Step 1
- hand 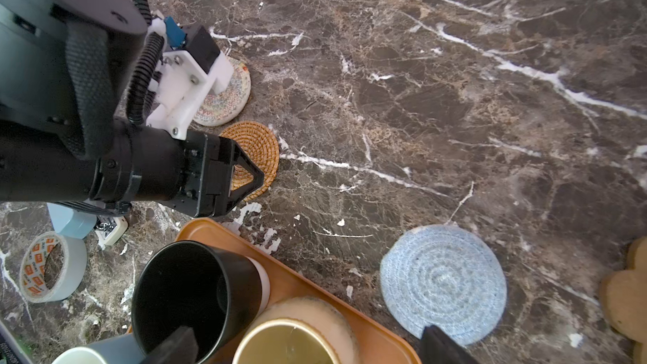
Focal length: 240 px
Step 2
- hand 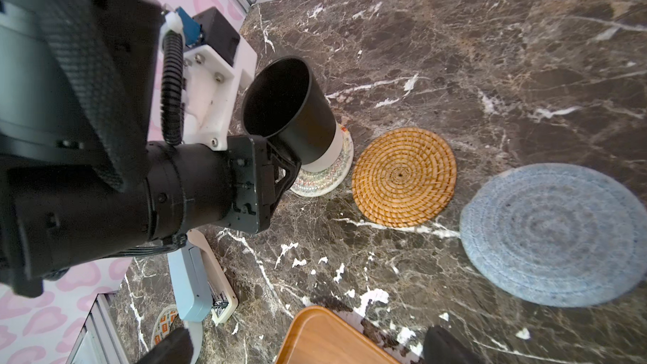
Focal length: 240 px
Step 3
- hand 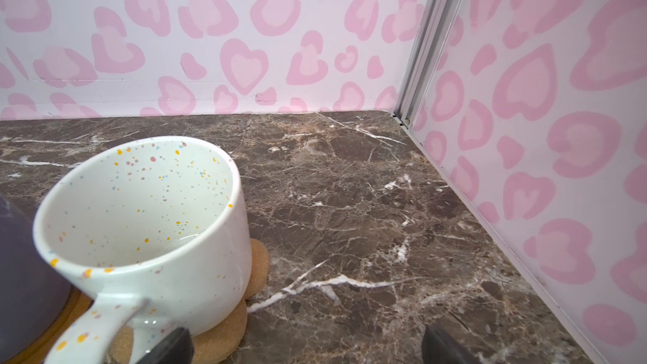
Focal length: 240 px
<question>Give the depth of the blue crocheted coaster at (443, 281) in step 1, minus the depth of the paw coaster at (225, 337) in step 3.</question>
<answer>6.5 centimeters</answer>
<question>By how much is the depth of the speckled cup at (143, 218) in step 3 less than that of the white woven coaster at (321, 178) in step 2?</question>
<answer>14.0 centimeters</answer>
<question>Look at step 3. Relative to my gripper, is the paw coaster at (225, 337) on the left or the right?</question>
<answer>left</answer>
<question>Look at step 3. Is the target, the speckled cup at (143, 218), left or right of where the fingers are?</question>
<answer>left</answer>
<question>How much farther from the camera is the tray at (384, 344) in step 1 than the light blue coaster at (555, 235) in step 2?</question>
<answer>4.9 centimeters</answer>
